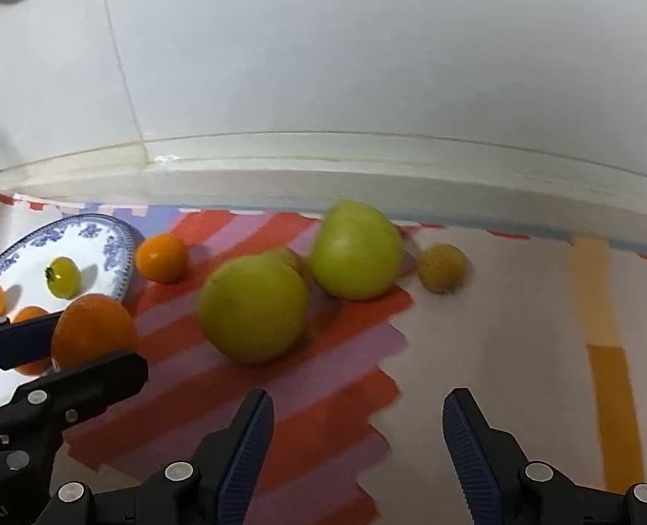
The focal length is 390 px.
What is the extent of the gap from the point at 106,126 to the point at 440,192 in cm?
26.6

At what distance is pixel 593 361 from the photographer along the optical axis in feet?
0.52

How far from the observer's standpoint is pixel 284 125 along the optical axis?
9.37 inches

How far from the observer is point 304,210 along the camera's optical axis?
0.26 metres

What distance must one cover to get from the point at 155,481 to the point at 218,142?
0.23 metres

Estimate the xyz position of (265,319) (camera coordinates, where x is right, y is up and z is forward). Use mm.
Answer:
(-24, -24, 160)

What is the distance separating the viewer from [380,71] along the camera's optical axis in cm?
19.8

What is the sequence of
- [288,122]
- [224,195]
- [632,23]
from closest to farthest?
[632,23]
[288,122]
[224,195]

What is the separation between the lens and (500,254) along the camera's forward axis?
0.21m

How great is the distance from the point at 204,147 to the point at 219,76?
5.7cm

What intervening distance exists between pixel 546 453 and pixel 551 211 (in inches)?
5.54

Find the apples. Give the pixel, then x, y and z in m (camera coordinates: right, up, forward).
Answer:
(253, 310), at (-0.029, -0.020, 0.159)

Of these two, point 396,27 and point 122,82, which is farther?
point 122,82

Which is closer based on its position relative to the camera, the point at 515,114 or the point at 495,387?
the point at 495,387

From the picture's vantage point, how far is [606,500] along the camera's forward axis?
57mm

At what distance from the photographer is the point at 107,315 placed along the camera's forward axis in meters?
0.14

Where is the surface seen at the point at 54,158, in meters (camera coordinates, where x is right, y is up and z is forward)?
(-0.272, 0.109, 0.313)

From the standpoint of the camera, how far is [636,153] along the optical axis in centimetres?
17.1
